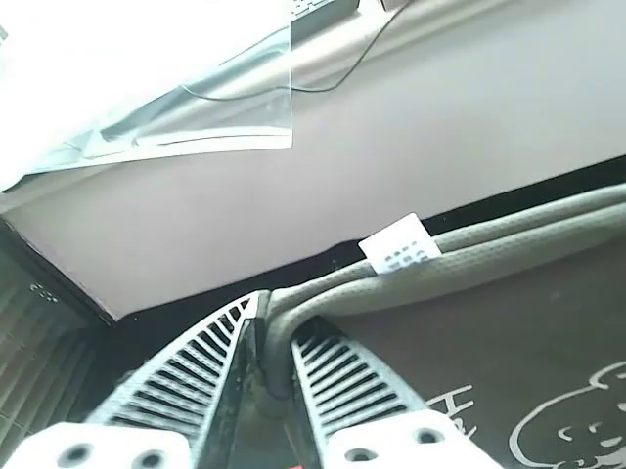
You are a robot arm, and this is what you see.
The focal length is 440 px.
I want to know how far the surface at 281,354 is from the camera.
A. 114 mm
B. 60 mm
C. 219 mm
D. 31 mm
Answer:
A
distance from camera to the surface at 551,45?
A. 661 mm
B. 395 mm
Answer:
A
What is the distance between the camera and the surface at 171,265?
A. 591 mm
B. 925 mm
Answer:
B
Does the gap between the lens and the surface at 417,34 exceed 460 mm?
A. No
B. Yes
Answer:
B
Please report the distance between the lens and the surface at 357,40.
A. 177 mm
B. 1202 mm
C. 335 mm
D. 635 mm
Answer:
D
